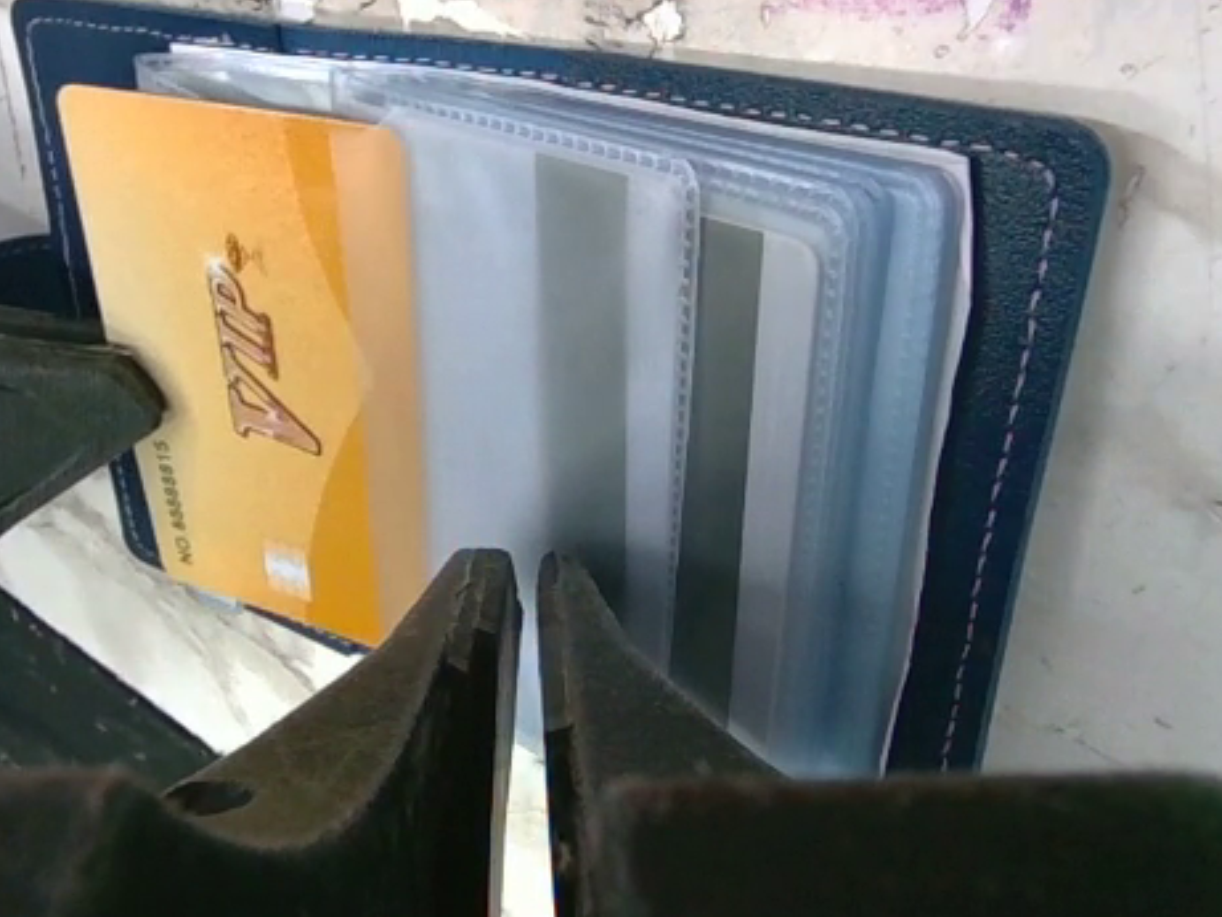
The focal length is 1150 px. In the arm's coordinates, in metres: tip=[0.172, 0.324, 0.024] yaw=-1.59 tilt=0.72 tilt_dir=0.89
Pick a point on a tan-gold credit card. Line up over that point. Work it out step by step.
Tan-gold credit card: at (242, 202)
Spot straight below the gripper: (590, 528)
Error right in the image ≈ -0.044 m
Error up in the image ≈ 0.043 m
Image right, in the arm's axes = (cos(yaw), sin(yaw)) = (cos(-1.59), sin(-1.59)) = (-0.019, -1.000)
Image up, in the arm's axes = (-sin(yaw), cos(yaw)) = (1.000, -0.019)
Move = error right × image right + error up × image up = -0.044 × (-0.019, -1.000) + 0.043 × (1.000, -0.019) = (0.044, 0.043) m
Target = tip + move = (0.172, 0.324) + (0.044, 0.043) = (0.216, 0.367) m
Distance to move = √(0.044² + 0.043²) = 0.062 m
Lined up before the move (within 0.02 m)? 0.062 ≥ 0.02, so no
